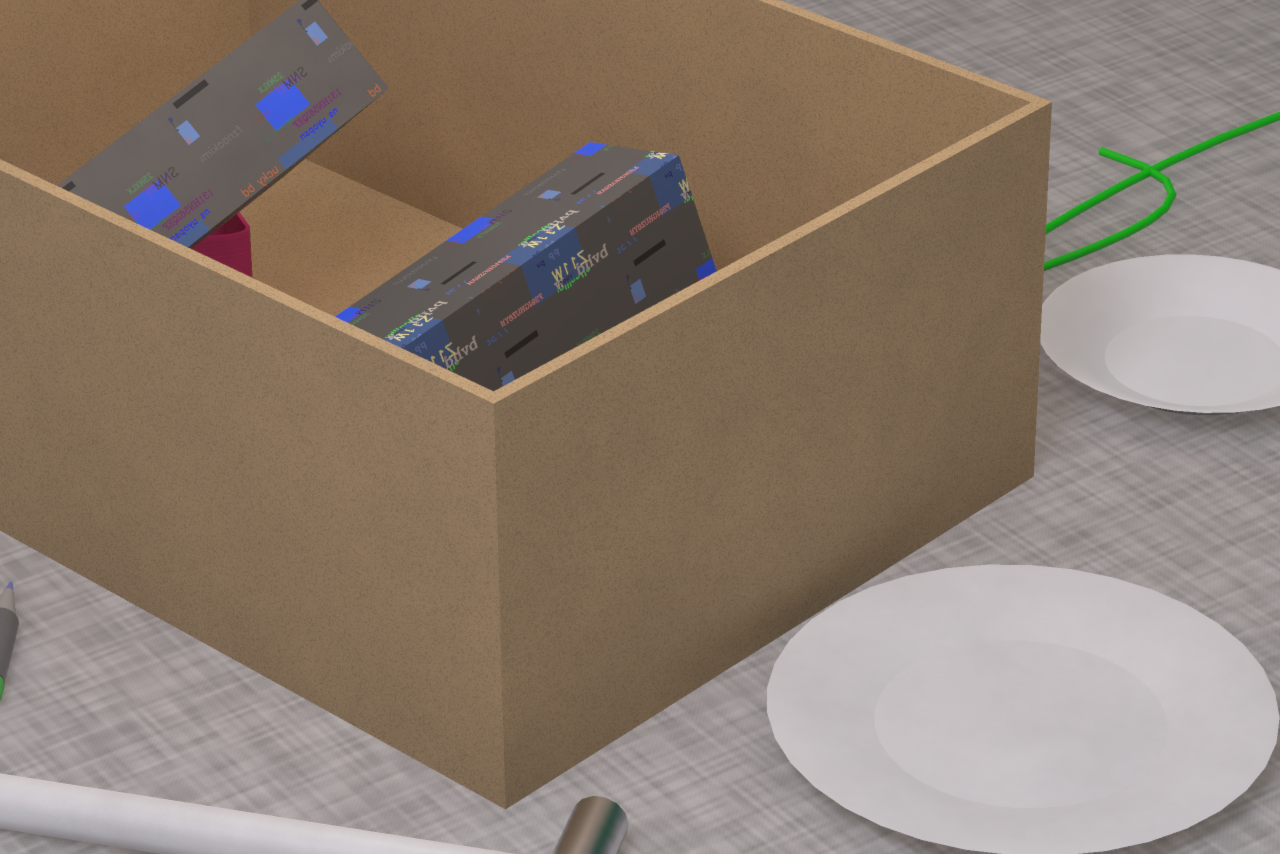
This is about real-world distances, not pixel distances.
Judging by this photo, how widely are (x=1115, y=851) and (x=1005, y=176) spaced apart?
1.183 feet

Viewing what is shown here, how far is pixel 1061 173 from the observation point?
249.0 centimetres

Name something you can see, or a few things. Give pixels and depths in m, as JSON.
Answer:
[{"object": "plate", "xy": [1171, 332], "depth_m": 2.315}]

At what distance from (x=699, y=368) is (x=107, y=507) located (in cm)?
33.2

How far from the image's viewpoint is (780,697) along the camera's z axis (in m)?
1.992

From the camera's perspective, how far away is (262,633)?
2.023 meters

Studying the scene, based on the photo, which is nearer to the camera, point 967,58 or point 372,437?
point 372,437

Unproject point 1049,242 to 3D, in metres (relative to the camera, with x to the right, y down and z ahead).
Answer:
(0.238, -0.107, 2.416)

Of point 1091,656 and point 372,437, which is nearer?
point 372,437

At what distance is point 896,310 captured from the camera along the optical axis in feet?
6.693

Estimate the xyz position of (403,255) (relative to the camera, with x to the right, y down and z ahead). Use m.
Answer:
(-0.137, -0.099, 2.401)

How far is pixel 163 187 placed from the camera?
2.084 m

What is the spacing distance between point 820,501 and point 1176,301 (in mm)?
374

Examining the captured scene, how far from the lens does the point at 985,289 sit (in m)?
2.094

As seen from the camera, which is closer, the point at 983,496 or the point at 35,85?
the point at 983,496

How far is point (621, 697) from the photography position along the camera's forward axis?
1979 millimetres

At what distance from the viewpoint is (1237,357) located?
7.516ft

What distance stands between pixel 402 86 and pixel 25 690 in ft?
1.749
